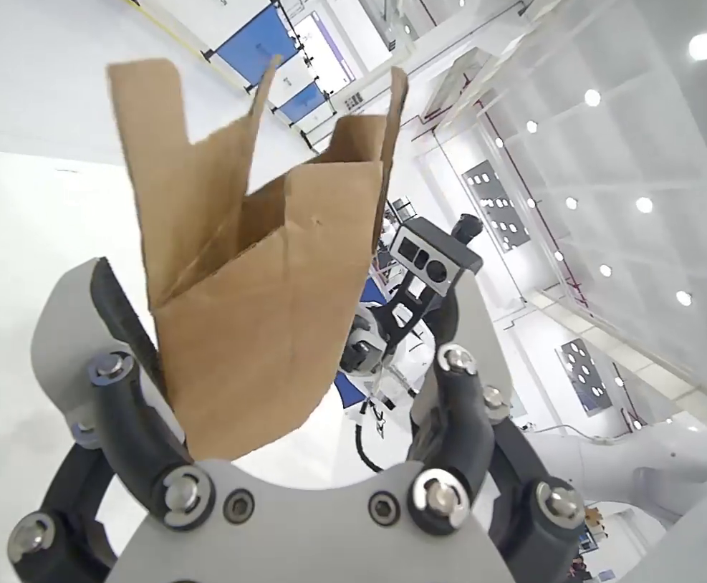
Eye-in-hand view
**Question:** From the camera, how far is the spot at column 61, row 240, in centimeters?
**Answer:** 30.5 centimeters

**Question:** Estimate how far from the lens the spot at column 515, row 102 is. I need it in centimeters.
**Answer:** 609.6 centimeters

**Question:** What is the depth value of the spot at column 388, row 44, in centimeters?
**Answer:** 613.2 centimeters

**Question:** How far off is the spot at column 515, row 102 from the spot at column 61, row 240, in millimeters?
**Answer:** 7366 millimeters

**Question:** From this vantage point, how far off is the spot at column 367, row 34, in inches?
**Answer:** 239.4 inches

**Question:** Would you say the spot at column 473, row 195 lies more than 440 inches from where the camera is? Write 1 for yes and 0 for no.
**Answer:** 0

